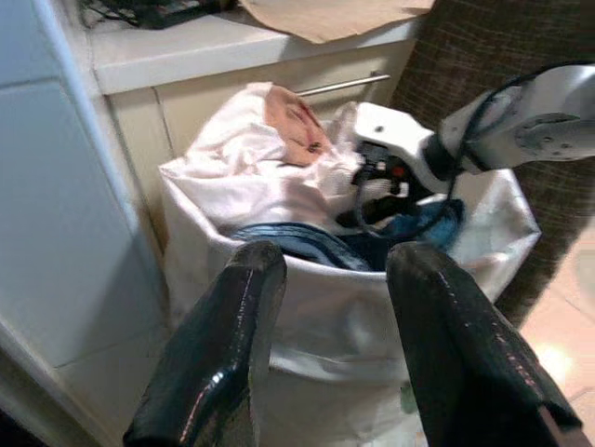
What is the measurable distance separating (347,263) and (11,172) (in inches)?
11.02

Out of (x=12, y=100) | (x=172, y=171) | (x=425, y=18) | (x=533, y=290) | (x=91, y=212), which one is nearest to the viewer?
(x=12, y=100)

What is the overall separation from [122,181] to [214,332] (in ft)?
0.947

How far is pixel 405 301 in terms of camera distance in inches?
3.52

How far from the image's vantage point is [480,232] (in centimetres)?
35.5

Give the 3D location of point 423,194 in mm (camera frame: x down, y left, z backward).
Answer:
(-28, -122, -377)

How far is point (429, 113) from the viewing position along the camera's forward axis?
0.613 meters

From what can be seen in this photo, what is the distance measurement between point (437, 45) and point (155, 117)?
440mm

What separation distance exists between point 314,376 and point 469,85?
1.495 feet

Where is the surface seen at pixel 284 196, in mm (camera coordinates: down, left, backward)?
(-29, 19, -423)

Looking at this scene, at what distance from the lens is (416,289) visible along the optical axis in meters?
0.081

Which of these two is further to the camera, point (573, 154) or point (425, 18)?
point (425, 18)

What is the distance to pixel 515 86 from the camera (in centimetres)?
28.7

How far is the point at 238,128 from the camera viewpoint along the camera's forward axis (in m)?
0.463

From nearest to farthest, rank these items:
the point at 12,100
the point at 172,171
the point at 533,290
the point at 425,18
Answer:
the point at 12,100 → the point at 172,171 → the point at 533,290 → the point at 425,18

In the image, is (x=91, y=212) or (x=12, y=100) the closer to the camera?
(x=12, y=100)

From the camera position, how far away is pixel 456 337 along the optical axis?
64 millimetres

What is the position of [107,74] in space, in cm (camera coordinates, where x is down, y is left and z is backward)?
(-17.8, 23.2, -45.1)

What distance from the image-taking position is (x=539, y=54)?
0.468 meters

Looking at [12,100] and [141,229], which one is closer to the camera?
[12,100]

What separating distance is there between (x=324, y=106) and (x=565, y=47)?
13.28 inches

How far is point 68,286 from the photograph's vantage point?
34.0 cm

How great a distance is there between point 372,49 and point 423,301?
615mm
